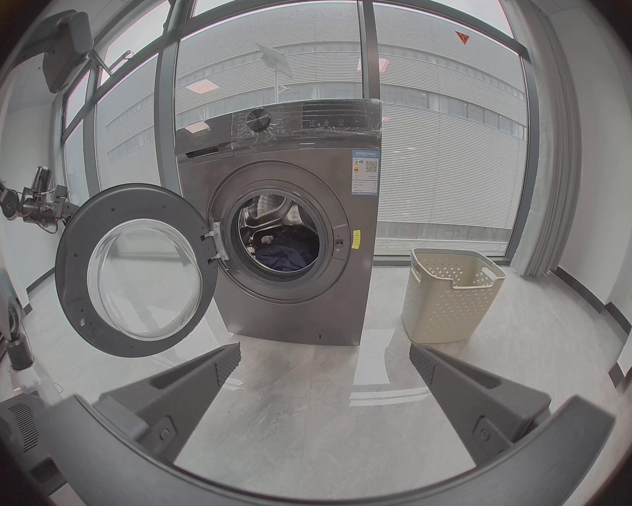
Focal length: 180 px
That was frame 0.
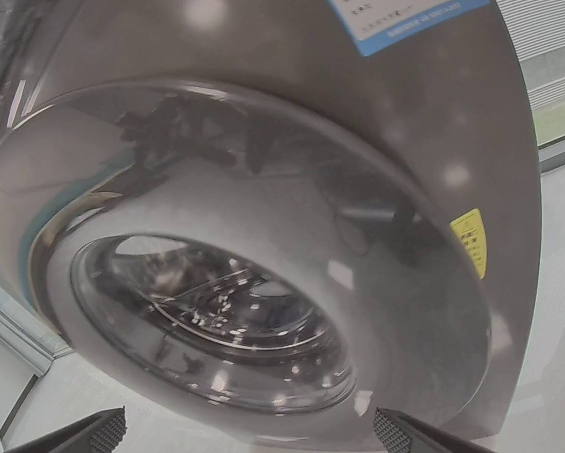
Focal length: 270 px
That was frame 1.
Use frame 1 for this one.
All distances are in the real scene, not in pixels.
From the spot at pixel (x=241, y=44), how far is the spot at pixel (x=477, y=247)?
around 17.0 cm
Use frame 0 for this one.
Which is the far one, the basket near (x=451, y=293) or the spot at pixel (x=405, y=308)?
the spot at pixel (x=405, y=308)
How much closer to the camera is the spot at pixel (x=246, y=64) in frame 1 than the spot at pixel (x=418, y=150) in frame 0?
84.1 cm
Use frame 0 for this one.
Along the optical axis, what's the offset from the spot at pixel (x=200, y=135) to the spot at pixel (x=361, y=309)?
around 19.3 cm
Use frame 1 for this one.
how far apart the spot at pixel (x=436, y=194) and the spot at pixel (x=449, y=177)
around 1.2 cm
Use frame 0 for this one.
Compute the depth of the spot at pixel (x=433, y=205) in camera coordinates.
around 110.8 cm
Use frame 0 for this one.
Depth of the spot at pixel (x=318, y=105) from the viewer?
around 35.8 cm
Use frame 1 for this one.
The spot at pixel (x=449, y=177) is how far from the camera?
around 13.3 cm
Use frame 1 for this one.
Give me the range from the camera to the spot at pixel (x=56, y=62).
around 11.7 cm
